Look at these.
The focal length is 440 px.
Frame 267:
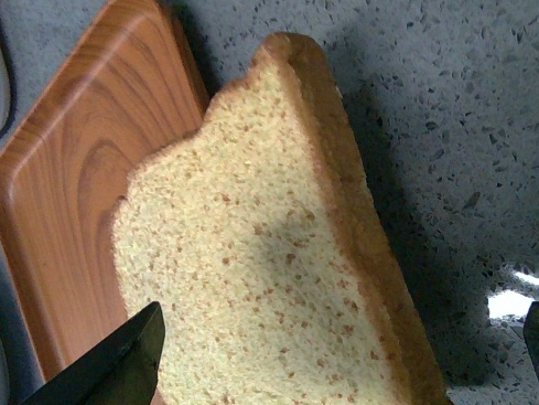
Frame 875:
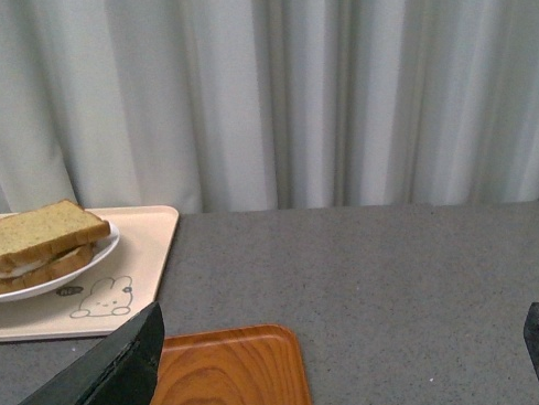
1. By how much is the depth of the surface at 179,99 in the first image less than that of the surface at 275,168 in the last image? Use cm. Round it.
51 centimeters.
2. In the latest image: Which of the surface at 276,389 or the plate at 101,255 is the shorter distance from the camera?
The surface at 276,389.
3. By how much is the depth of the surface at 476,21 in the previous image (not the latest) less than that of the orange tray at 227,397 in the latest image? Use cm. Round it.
29 centimeters.
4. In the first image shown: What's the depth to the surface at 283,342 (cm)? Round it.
12 centimeters.
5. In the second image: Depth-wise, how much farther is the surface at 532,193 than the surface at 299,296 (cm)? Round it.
18 centimeters.
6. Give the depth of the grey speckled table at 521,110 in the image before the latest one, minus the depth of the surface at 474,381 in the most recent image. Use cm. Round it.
-30 centimeters.
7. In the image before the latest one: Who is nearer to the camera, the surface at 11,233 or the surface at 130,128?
The surface at 130,128.
